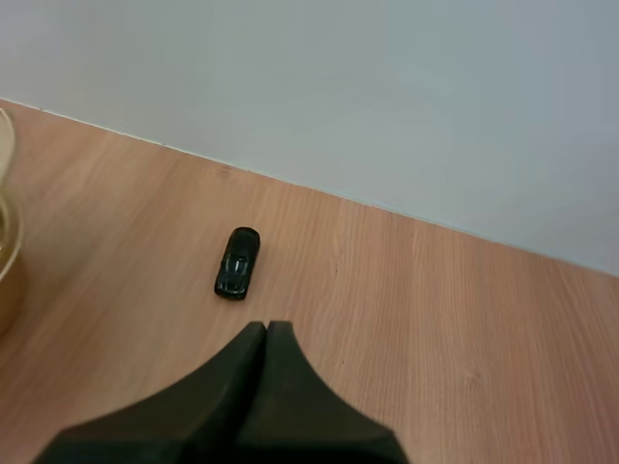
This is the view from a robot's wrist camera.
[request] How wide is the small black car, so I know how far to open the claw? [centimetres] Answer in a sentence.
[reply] That'd be about 2.6 centimetres.
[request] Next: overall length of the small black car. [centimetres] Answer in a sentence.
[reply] It comes to about 6.6 centimetres.
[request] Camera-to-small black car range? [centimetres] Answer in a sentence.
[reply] The camera is 31.2 centimetres from the small black car.
